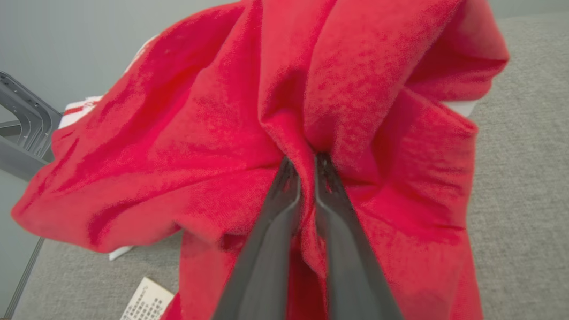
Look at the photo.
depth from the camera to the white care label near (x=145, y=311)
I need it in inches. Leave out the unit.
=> 5.2
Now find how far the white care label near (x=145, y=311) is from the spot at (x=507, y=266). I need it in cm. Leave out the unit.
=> 16.7
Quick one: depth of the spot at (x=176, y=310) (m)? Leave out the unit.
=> 0.124
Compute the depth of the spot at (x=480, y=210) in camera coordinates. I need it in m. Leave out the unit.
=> 0.116
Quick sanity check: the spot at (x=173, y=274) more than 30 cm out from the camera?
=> no
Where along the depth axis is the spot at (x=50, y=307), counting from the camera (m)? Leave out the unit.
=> 0.154
